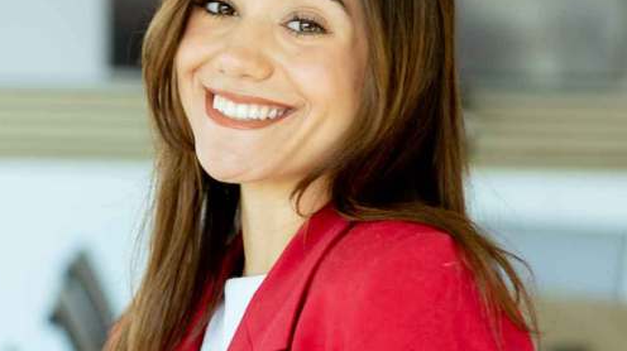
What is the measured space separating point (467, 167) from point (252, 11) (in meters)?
0.23

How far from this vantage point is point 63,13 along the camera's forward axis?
7.02 metres

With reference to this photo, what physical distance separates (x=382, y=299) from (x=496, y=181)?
5.16 meters

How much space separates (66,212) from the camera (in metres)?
6.31

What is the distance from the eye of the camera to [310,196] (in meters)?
1.52

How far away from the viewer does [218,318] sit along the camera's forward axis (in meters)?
1.65

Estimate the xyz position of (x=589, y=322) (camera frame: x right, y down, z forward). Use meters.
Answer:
(0.77, 0.41, 4.82)

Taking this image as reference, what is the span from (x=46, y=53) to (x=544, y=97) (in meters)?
2.03

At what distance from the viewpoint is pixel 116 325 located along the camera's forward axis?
5.83ft

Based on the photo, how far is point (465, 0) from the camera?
6993mm

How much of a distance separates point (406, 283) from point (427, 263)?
0.03 m

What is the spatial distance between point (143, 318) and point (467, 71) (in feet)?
17.4

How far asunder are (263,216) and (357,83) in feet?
0.58

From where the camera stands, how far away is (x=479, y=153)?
6681mm

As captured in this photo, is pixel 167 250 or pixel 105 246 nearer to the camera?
pixel 167 250

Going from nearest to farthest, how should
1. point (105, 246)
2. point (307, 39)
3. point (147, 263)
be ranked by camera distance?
point (307, 39) → point (147, 263) → point (105, 246)

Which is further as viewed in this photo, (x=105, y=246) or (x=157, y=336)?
(x=105, y=246)

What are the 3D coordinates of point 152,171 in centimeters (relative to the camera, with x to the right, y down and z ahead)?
(-17, 0, 182)

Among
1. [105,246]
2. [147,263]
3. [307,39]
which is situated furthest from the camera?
[105,246]

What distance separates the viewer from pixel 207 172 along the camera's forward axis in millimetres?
1615

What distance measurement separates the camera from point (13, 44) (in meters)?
6.98

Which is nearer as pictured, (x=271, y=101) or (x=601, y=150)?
(x=271, y=101)

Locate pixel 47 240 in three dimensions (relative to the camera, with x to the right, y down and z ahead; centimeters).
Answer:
(-99, 24, 632)
